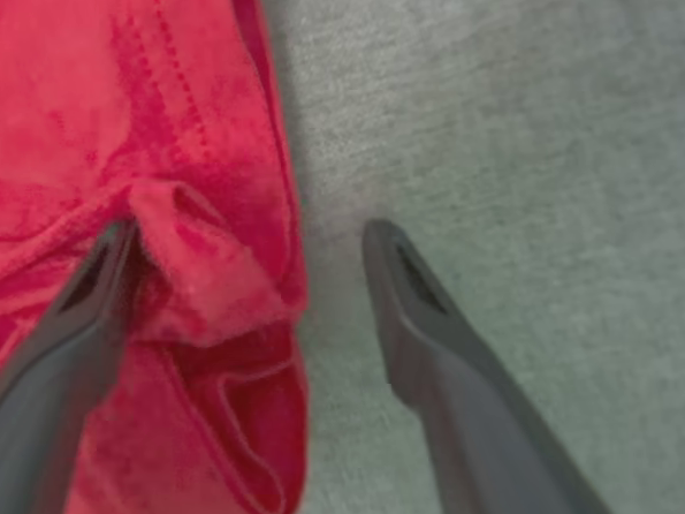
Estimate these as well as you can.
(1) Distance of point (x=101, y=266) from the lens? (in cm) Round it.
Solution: approximately 9 cm
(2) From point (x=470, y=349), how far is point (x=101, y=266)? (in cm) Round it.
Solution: approximately 6 cm
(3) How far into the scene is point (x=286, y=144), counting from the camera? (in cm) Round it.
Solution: approximately 10 cm
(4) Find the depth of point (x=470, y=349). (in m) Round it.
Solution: approximately 0.08 m
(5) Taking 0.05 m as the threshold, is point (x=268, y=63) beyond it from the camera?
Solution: yes
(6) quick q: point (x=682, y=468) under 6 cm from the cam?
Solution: no
